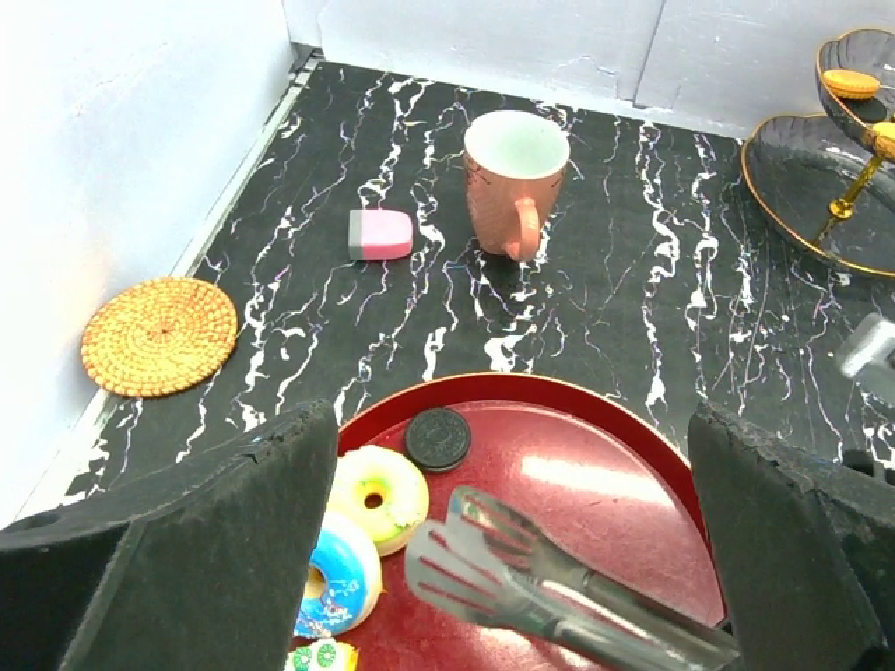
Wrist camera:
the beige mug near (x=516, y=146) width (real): 7 cm
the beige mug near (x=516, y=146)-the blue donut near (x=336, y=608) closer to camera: The blue donut
